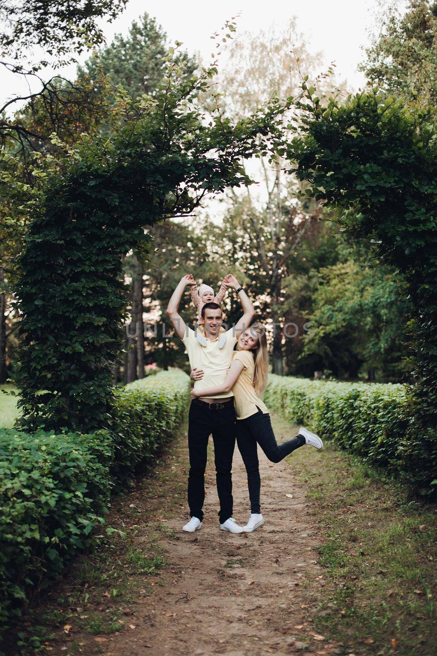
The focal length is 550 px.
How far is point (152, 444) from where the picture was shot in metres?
9.13

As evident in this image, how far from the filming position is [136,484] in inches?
307

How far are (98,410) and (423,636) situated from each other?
13.2 feet

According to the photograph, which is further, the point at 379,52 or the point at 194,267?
the point at 194,267

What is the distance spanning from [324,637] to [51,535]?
208 centimetres

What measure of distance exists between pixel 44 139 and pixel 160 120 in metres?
5.31

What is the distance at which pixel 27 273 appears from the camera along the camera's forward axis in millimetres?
6320

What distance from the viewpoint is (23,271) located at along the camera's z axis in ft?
20.8

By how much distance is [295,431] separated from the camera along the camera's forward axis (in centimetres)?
1437

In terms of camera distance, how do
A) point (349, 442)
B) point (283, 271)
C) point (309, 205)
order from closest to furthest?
1. point (349, 442)
2. point (309, 205)
3. point (283, 271)

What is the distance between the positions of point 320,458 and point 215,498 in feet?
10.4

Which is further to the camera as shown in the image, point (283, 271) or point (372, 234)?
point (283, 271)

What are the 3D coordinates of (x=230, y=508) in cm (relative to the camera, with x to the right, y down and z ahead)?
(13, 196, 596)

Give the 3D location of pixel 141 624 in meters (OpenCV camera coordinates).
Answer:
(-0.54, 2.07, 3.84)

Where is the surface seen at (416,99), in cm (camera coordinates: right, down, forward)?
(484, -558, 1339)

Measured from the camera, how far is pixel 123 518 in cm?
615

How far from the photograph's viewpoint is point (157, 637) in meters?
3.67

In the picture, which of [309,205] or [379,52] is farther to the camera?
[309,205]

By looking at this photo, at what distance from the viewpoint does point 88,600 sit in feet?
13.6

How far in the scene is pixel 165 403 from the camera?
10.9 metres

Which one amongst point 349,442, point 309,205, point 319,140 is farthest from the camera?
point 309,205

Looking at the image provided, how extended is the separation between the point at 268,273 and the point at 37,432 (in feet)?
82.7

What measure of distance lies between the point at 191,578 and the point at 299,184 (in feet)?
80.3
